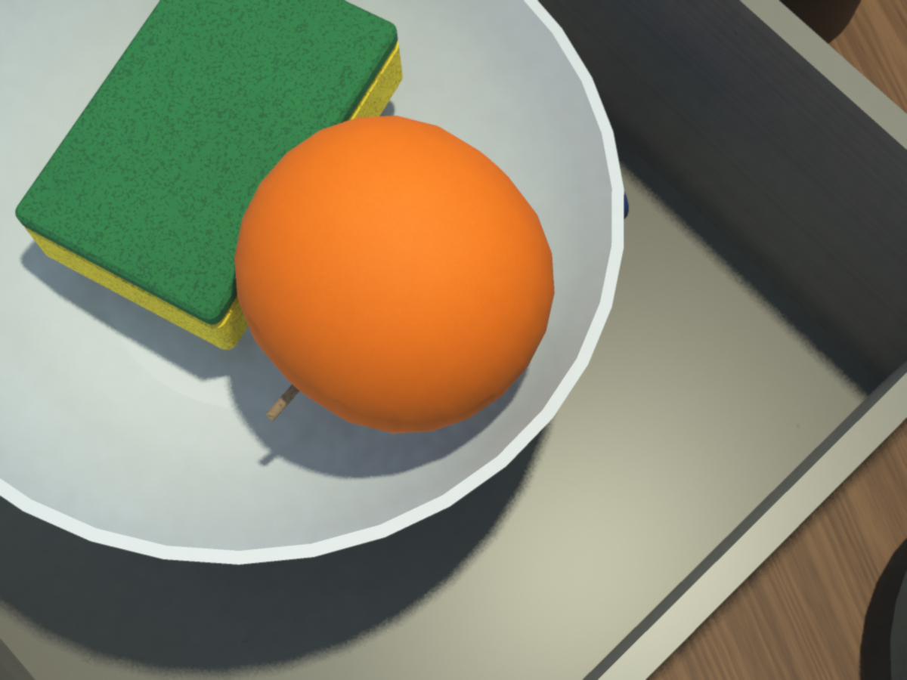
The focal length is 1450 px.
From the camera, how far is the sponge seen at 201,145? Use cm.
About 36.4 cm

Measure the surface at 374,222 to the sponge seen at 201,145, straight line. Use cm.
About 7.8 cm

Give the depth of the surface at 627,151 relative to the camera. Use cm.
About 47.1 cm

Which lies at the greater depth: the surface at 270,153 or the surface at 374,222?
The surface at 270,153

